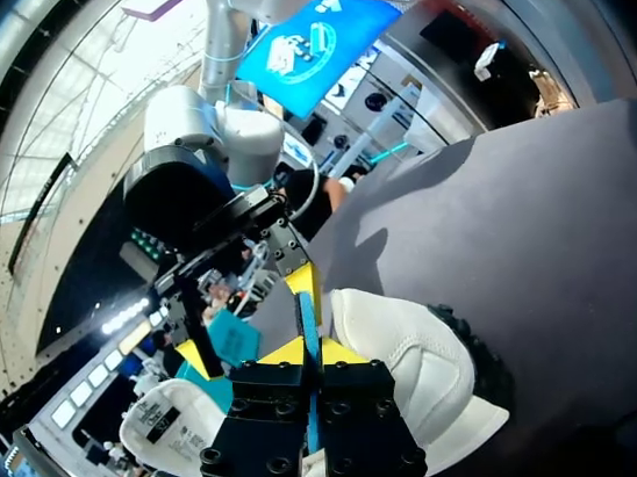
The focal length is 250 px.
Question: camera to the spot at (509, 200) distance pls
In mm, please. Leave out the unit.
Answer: 196

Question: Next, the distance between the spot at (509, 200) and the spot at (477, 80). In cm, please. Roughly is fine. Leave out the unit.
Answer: 187

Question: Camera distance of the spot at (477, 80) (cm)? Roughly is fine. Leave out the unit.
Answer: 128

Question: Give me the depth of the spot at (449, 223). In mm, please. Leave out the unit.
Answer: 276

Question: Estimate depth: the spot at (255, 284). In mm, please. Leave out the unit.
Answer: 2366

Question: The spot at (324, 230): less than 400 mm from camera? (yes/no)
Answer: no

